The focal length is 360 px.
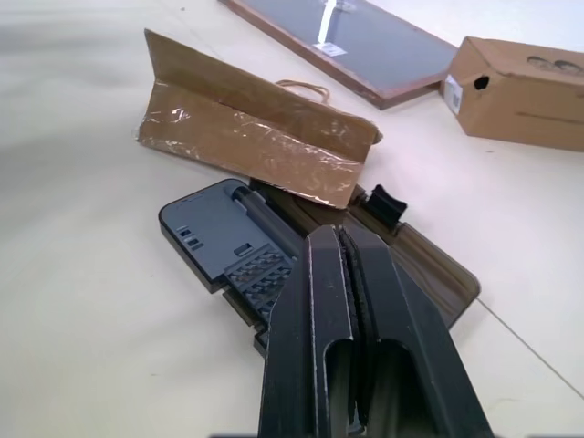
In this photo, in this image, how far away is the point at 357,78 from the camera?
18.91 inches

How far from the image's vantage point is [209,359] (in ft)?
0.687

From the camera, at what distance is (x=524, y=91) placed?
42.2cm

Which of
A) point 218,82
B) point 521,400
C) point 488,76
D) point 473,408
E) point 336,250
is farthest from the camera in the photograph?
point 488,76

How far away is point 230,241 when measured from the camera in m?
0.256

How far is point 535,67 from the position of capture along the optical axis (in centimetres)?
44.1

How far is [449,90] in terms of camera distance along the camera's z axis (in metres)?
0.499

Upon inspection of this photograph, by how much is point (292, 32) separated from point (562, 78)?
0.365 metres

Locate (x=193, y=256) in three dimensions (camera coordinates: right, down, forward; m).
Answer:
(-0.065, 0.025, 0.242)

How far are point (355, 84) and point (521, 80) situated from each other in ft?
0.632

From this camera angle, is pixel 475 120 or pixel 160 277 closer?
pixel 160 277

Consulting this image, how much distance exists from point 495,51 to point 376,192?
12.10 inches

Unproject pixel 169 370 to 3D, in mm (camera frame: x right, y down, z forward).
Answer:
(-69, 85, 201)

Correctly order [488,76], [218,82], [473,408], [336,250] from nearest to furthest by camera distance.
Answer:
[473,408]
[336,250]
[218,82]
[488,76]

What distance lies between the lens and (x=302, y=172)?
1.013 ft

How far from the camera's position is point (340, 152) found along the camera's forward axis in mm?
312

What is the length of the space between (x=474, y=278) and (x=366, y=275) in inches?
10.08

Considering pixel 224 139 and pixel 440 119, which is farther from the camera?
pixel 440 119

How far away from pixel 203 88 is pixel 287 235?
0.157 meters

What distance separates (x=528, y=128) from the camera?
0.457 meters

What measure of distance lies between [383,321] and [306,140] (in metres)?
0.268

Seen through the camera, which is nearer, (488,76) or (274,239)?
(274,239)

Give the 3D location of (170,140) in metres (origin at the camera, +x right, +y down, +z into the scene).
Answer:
(-0.108, -0.071, 0.321)
